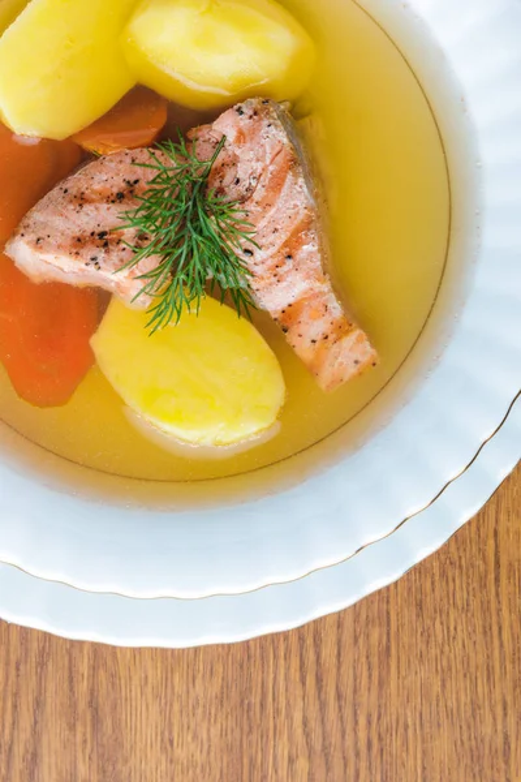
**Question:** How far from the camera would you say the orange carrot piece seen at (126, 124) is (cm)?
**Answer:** I'd estimate 30.7 cm.

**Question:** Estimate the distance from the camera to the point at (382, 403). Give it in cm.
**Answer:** Its depth is about 31.7 cm.

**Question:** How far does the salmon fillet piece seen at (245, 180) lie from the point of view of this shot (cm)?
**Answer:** Approximately 29.6 cm.

